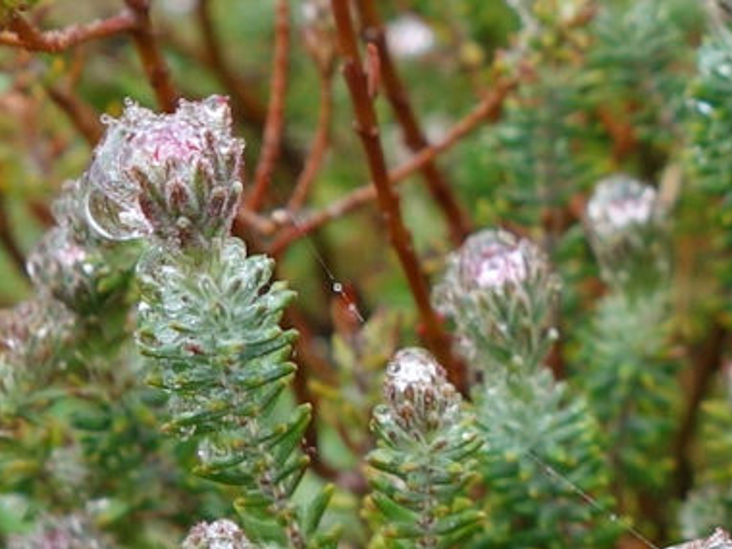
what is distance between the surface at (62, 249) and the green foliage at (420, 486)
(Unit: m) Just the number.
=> 0.045
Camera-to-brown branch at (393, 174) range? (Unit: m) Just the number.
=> 0.276
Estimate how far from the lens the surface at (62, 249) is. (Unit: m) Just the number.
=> 0.231
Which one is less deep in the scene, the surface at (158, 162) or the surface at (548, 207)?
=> surface at (158, 162)
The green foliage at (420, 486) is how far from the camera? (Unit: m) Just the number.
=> 0.212
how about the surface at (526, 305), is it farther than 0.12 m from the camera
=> Yes
